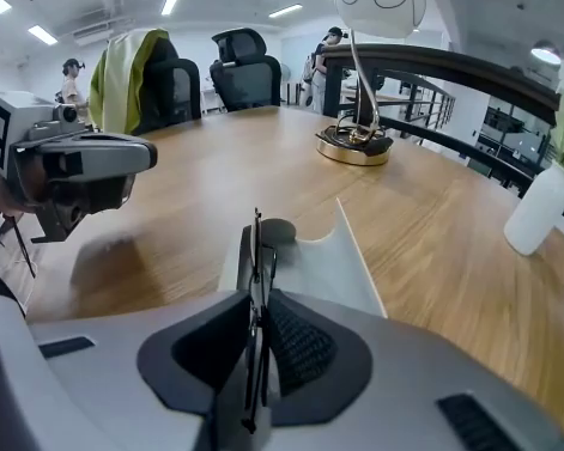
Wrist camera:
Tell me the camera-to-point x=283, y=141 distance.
Depth: 389 mm.
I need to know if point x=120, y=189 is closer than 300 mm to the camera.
yes
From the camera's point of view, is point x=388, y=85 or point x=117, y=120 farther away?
Point x=388, y=85 is the farther one.
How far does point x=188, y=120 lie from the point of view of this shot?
Around 651 mm.
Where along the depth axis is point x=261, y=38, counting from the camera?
Its depth is about 603 mm.
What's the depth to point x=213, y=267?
The depth is 156 mm.
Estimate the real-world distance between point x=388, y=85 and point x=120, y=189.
It's about 5291 mm.
